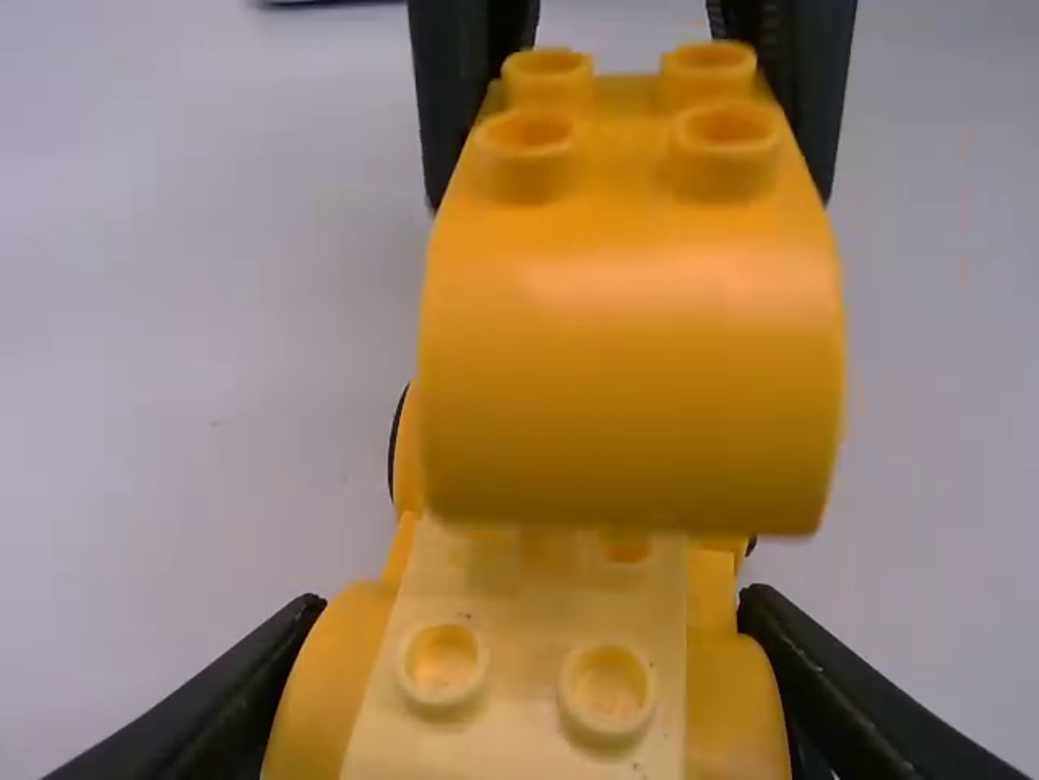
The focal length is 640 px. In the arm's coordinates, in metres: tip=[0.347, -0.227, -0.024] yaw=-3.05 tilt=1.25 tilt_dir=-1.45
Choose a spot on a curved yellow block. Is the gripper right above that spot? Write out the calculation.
Curved yellow block: pixel (633, 374)
Spot straight below the gripper: (536, 626)
Gap right in the image ~ 0.013 m
Gap up in the image ~ -0.006 m (measured in the arm's xy plane; from this camera angle, the point appears above the landing spot)
Image right, in the arm's axes = (cos(yaw), sin(yaw)) = (cos(-3.05), sin(-3.05)) = (-0.996, -0.091)
Image up, in the arm's axes = (-sin(yaw), cos(yaw)) = (0.091, -0.996)
Move = gap right * image right + gap up * image up = 0.013 * (-0.996, -0.091) + (-0.006) * (0.091, -0.996) = (-0.013, 0.005) m
Target = tip + move = (0.347, -0.227) + (-0.013, 0.005) = (0.334, -0.222) m
Distance to move = sqrt((-0.013)**2 + 0.005**2) = 0.014 m
Lined up (within 0.02 m)? 0.014 < 0.02, so yes
